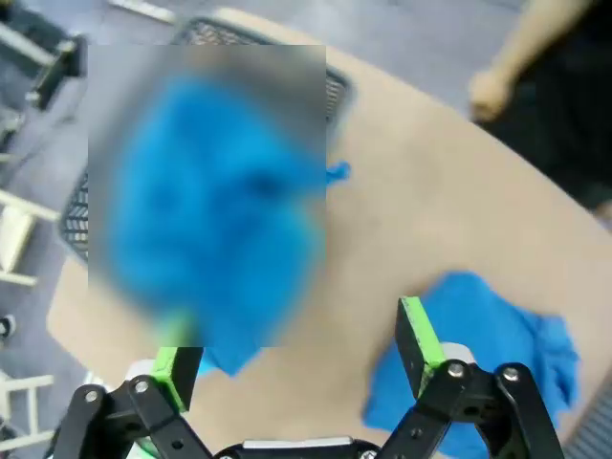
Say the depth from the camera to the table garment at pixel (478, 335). 32.7 centimeters
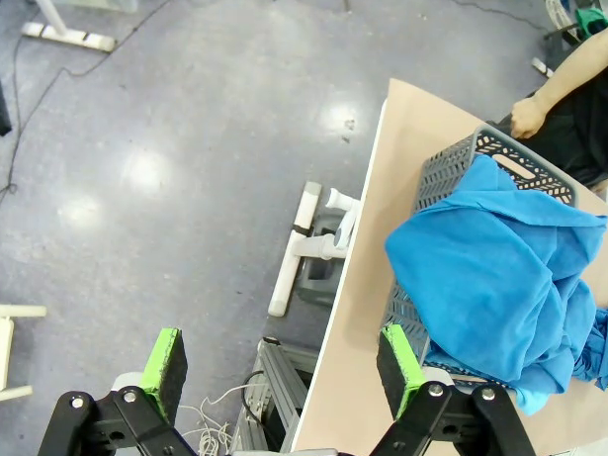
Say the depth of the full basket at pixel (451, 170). 39.9 centimeters
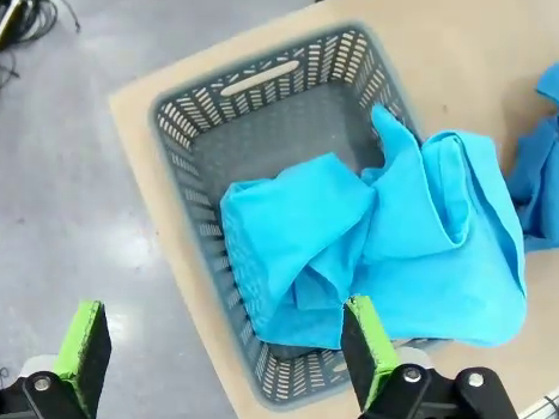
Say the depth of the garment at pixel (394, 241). 38.4 centimeters
